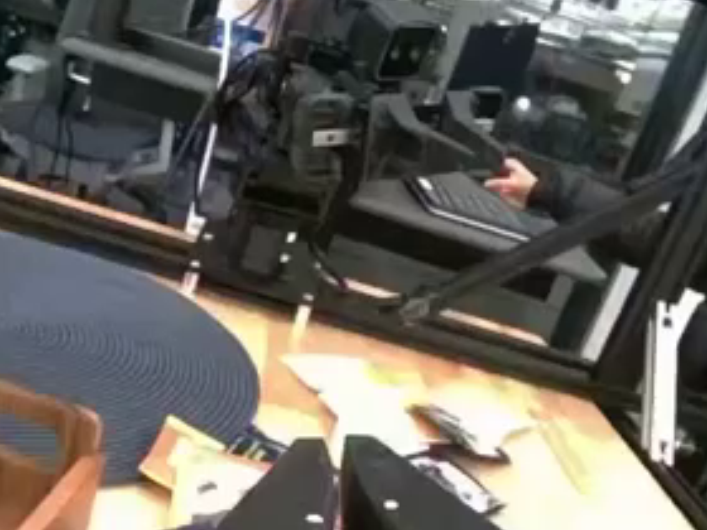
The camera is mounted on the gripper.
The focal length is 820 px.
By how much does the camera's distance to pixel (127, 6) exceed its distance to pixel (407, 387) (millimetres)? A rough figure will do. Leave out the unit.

457

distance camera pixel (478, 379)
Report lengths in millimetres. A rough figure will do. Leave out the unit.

756

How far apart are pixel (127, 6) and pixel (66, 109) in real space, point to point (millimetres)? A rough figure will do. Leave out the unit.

172

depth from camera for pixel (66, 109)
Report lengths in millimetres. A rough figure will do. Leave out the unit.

1175

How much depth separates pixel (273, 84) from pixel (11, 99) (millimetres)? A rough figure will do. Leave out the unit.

2334

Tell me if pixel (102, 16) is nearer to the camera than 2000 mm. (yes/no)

Yes.

